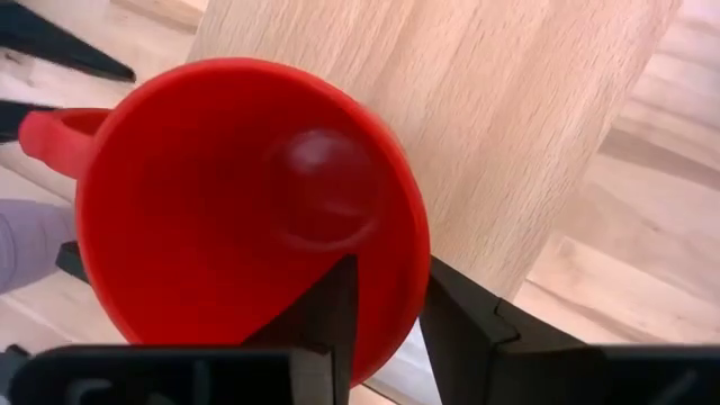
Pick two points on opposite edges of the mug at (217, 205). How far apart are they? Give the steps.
Physical span ≈ 8.5 cm
Edges: (77, 179), (429, 245)
Apparent span = √((429 - 77)² + (245 - 179)²) = 358 px
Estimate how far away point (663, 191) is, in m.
0.282
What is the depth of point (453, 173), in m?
0.167
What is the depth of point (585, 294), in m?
0.298
